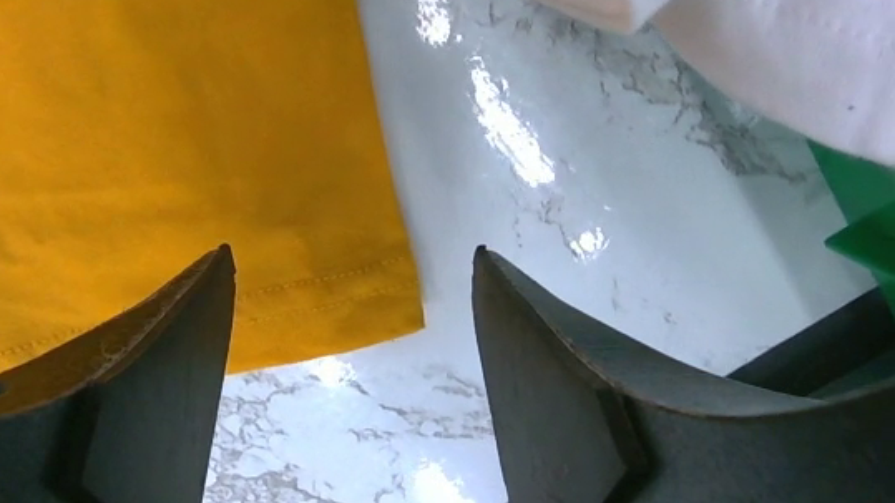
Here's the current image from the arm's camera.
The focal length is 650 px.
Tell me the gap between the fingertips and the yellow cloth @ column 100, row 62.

3 in

